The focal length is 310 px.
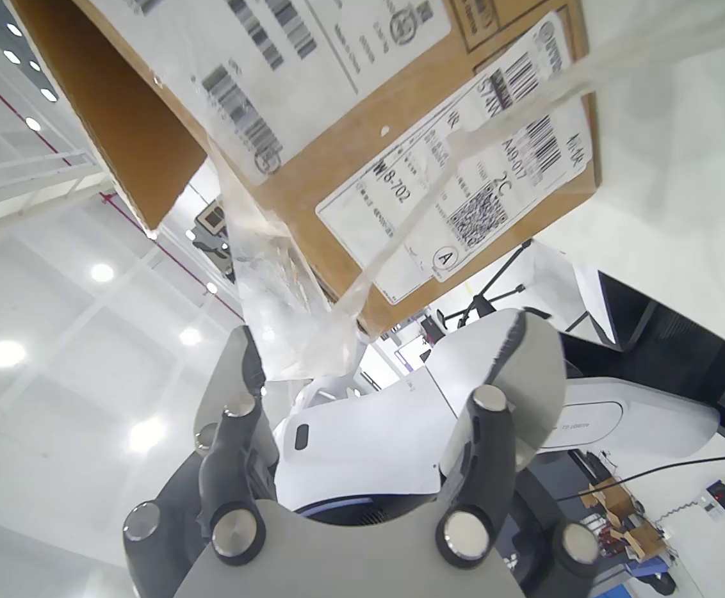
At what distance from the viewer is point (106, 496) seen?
11.268ft

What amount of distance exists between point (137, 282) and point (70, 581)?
379.8cm

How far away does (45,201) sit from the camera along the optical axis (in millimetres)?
4220

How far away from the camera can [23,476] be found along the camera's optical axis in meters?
2.927

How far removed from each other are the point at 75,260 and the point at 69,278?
12.47 inches

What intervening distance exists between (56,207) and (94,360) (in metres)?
2.407

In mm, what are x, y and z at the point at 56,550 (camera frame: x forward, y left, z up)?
(2862, 3055, -2516)

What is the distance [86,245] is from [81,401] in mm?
2337

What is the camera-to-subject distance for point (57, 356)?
143.95 inches

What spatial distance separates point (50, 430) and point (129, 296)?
6.885 feet

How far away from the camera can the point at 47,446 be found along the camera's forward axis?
3.204 metres

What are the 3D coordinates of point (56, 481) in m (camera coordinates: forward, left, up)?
(3.138, 3.245, -1.940)

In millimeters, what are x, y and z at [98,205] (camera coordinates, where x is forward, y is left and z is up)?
(5037, 4347, 1523)

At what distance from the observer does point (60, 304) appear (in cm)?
392.4

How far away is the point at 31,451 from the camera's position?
10.073 ft

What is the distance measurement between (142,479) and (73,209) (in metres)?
4.058

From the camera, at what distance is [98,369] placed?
396.3 centimetres

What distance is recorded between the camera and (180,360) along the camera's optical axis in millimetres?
5003
